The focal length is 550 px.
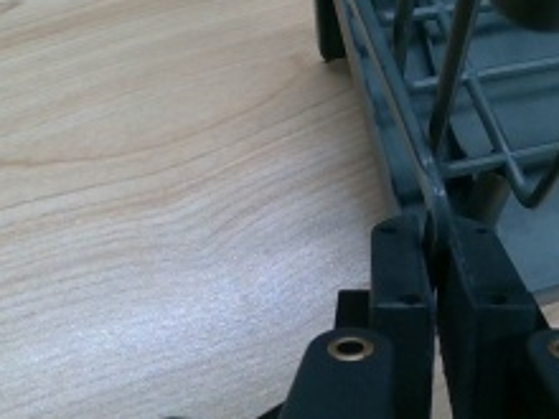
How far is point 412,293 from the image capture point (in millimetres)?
77

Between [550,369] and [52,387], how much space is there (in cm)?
11.3

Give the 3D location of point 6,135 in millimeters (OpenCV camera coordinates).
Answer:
(-75, -20, 169)

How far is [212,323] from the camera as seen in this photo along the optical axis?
13.8 cm

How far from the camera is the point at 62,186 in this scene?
0.16 m

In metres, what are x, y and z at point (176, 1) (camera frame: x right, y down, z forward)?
(-0.032, -0.068, 0.192)

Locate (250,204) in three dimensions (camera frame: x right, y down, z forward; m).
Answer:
(-0.007, -0.001, 0.152)

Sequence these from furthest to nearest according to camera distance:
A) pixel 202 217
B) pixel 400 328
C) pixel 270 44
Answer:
pixel 270 44 > pixel 202 217 > pixel 400 328

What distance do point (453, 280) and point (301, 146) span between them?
8.5 centimetres

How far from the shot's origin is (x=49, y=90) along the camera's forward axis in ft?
0.58

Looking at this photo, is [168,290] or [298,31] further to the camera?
[298,31]

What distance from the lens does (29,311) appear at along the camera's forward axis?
5.65 inches

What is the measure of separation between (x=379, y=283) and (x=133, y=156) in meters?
0.10

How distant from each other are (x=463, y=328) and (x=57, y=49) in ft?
0.52

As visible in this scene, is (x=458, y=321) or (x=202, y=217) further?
(x=202, y=217)

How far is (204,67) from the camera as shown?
0.580ft

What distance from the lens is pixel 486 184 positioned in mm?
127

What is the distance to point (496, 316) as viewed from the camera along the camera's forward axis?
70mm

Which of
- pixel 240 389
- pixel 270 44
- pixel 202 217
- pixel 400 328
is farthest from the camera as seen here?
pixel 270 44

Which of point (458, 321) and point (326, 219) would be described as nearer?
point (458, 321)

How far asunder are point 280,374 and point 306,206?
45 mm

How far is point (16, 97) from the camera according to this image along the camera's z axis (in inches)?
6.94
